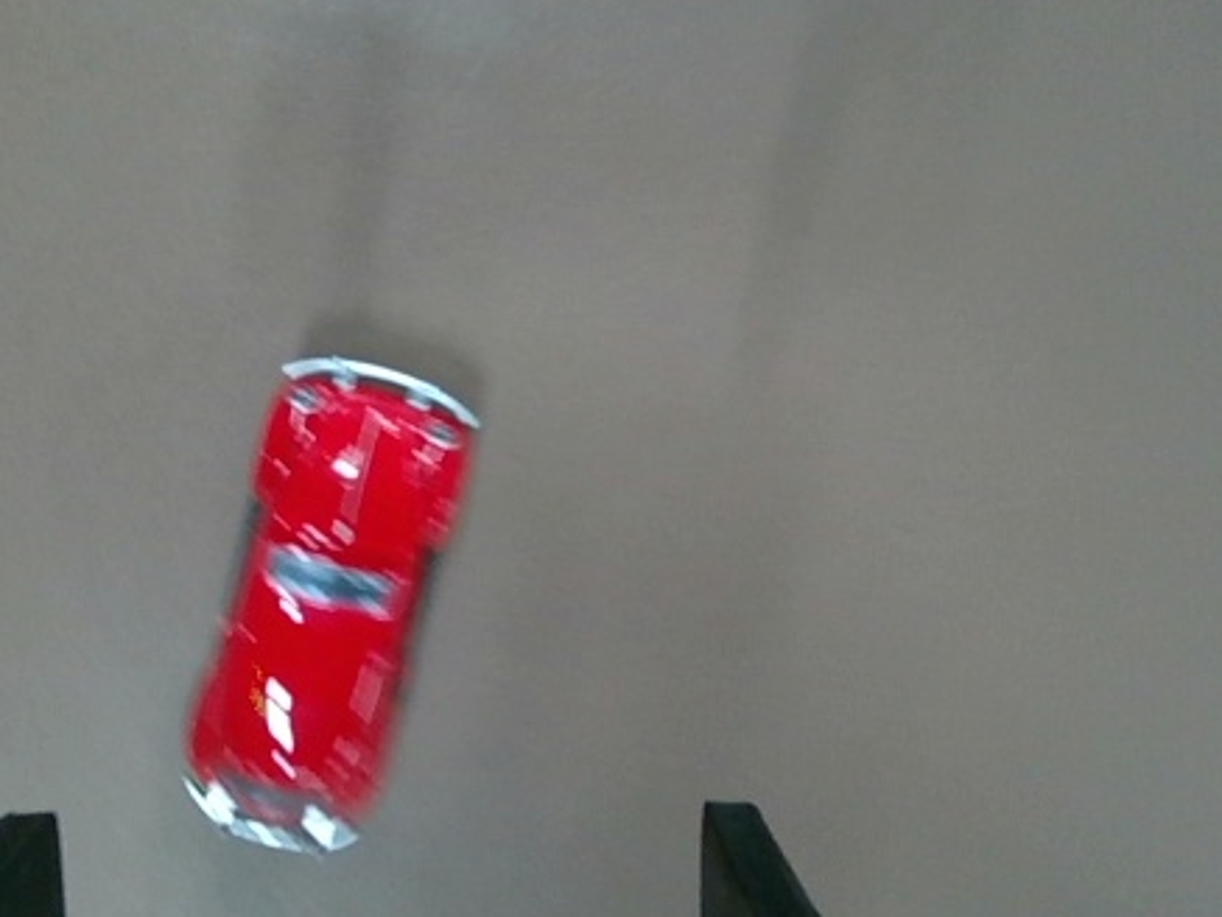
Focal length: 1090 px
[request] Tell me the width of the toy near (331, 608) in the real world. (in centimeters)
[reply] 4 centimeters.
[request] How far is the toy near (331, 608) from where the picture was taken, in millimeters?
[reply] 230 millimeters.
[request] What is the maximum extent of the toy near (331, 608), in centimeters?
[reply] 11 centimeters.
